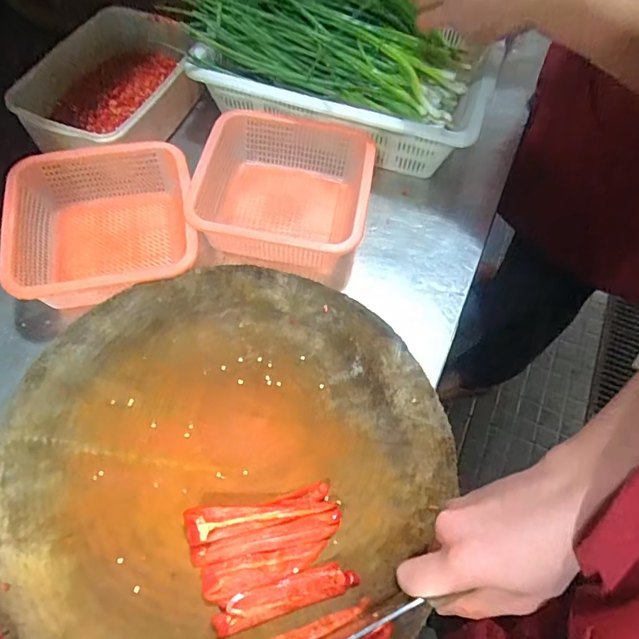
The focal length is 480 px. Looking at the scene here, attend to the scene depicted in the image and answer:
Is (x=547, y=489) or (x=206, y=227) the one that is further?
(x=206, y=227)

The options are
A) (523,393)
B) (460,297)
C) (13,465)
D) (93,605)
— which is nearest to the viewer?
(93,605)

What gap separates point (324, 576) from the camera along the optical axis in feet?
1.259

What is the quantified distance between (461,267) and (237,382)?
1.104ft

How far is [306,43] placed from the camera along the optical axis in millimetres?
663

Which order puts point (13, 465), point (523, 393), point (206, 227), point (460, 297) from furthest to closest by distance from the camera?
point (523, 393) → point (460, 297) → point (206, 227) → point (13, 465)

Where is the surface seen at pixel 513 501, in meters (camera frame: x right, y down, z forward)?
(0.120, 0.113, 0.295)

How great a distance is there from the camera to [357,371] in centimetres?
48.3

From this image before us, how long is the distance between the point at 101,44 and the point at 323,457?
0.706 metres

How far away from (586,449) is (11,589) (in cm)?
44.1

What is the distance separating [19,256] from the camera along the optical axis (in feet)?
1.760

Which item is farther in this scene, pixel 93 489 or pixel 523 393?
pixel 523 393

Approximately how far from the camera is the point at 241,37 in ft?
2.223

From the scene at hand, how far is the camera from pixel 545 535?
28.0 centimetres

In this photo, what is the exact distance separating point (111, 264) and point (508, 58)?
698 millimetres

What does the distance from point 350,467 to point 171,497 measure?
0.166m

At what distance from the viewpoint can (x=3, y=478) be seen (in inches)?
16.02

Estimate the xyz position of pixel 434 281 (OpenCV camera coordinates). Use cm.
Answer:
(14.7, -4.8, 62.2)

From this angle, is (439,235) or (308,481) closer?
(308,481)

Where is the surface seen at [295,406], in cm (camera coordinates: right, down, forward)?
(-2.4, 8.7, 46.8)

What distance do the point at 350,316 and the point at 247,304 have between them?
0.366ft

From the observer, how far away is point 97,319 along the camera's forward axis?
487mm

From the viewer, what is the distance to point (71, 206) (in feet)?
2.099
